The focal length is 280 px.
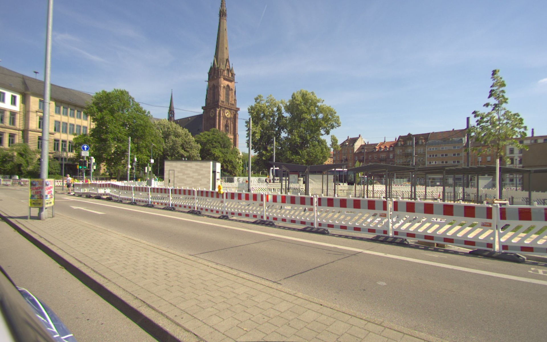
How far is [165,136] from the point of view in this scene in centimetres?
7299

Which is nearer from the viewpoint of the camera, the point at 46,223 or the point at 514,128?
the point at 46,223

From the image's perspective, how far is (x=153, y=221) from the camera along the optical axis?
10.1 meters

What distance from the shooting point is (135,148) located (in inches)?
2635

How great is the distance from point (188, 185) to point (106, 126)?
49.9 m

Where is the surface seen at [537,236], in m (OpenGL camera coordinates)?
(7.87, -1.89, -8.33)

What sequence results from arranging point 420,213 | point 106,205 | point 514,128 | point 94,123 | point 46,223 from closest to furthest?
point 420,213, point 46,223, point 514,128, point 106,205, point 94,123

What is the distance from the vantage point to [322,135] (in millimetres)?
60649

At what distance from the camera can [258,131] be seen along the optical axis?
59.4m

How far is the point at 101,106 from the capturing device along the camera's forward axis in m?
66.4

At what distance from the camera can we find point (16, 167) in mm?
54881

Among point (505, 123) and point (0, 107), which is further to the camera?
point (0, 107)

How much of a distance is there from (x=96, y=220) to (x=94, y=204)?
822cm

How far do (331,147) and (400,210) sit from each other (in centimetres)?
5725

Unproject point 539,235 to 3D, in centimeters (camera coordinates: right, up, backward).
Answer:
(805, -190, -848)

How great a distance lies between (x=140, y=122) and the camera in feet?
199

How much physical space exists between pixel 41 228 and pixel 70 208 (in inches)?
307

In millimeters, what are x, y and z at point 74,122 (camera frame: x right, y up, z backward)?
(-49739, 11833, -72533)

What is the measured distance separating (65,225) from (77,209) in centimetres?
667

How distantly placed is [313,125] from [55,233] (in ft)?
183

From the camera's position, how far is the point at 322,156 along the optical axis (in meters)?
58.2

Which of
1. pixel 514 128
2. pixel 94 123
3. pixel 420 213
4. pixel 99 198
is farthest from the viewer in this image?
pixel 94 123

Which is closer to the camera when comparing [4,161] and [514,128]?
[514,128]
